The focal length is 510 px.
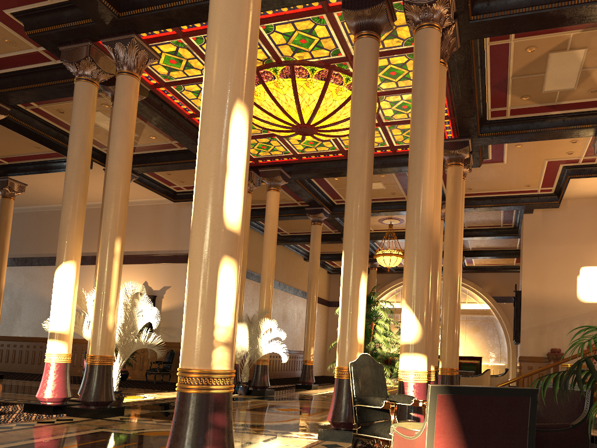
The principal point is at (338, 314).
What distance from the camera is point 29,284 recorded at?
19100 mm

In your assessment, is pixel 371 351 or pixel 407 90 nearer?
pixel 371 351

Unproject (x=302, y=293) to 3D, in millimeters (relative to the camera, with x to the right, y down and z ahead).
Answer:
(-1818, -1047, 25712)

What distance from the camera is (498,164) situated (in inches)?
514

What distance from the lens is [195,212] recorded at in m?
3.31

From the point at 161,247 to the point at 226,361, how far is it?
15.5m

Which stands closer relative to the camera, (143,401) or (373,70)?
(373,70)

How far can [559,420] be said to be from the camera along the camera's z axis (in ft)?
12.5

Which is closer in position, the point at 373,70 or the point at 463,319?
the point at 373,70

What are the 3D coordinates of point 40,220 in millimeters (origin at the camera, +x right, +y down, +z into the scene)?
(-11373, -3577, 19265)

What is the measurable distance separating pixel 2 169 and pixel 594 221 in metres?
17.8

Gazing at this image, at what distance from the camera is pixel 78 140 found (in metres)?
8.15

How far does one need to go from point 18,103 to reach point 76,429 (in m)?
7.66

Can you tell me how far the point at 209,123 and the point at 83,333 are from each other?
619cm

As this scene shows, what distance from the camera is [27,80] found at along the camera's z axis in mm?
9699

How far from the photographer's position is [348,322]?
647cm

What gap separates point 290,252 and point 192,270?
2098cm

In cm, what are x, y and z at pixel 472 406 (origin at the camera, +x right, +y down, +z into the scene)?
(72, 49, 269)

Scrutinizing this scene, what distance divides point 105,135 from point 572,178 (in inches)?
465

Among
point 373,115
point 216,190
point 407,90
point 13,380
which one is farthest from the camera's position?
point 13,380

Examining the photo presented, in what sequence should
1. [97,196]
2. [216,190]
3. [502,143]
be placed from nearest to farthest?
[216,190], [502,143], [97,196]

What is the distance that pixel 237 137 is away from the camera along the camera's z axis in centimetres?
334

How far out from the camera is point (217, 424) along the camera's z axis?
317 centimetres
